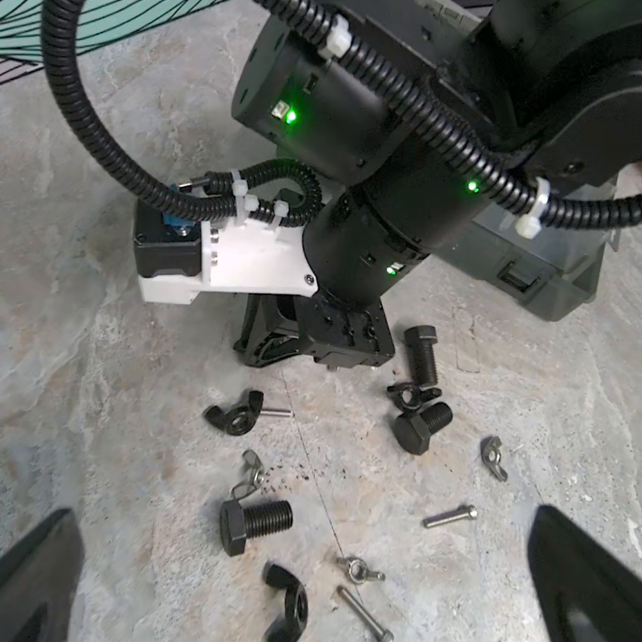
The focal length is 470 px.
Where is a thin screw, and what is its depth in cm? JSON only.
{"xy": [464, 512], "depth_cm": 30.3}
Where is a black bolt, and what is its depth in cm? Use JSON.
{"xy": [243, 523], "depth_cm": 26.4}
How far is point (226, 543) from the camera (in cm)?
26.2
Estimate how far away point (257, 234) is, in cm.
23.9
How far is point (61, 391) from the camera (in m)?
0.303
